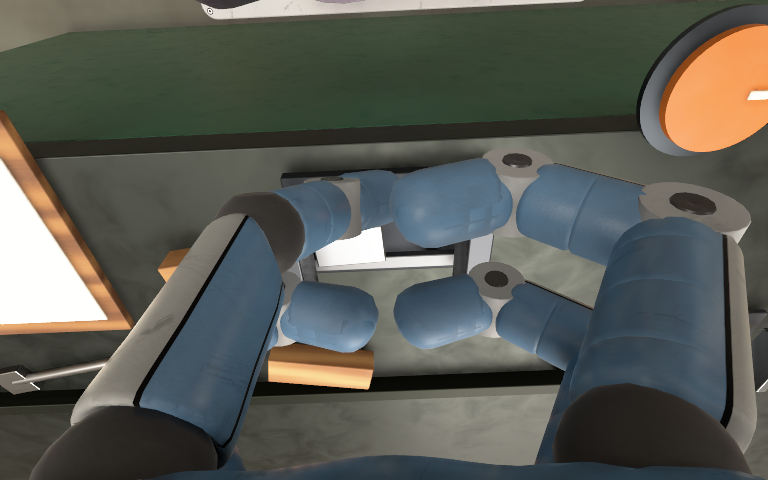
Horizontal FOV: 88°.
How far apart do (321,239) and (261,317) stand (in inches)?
1.36

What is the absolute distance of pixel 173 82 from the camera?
623 mm

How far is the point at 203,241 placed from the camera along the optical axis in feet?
0.229

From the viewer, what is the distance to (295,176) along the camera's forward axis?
404 mm

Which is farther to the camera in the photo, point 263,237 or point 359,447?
point 359,447

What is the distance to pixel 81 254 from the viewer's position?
1.530 feet

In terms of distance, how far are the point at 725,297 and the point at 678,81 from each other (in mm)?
390

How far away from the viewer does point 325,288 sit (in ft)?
0.370

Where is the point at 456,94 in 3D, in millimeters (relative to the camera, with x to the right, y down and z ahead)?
(94, -189, 517)

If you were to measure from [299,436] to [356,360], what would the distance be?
0.283m

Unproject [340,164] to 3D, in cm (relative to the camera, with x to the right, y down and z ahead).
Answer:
(-4.6, -7.9, 41.7)

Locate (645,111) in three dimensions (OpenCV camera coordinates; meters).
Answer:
(0.251, -0.123, 0.381)

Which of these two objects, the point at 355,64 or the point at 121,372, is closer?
the point at 121,372

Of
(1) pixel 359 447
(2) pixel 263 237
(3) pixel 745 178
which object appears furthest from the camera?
(1) pixel 359 447

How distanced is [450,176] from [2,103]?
76.1 cm

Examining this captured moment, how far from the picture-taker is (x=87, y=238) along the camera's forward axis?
0.467 m

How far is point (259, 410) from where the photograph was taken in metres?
0.694

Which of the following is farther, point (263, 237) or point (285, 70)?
point (285, 70)

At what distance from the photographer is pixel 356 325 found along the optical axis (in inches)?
4.19

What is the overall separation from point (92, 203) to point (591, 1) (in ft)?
4.105

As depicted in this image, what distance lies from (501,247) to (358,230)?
15.81 inches

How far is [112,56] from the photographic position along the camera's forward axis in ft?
2.643

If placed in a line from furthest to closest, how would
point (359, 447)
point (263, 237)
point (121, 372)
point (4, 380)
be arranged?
point (359, 447) → point (4, 380) → point (263, 237) → point (121, 372)
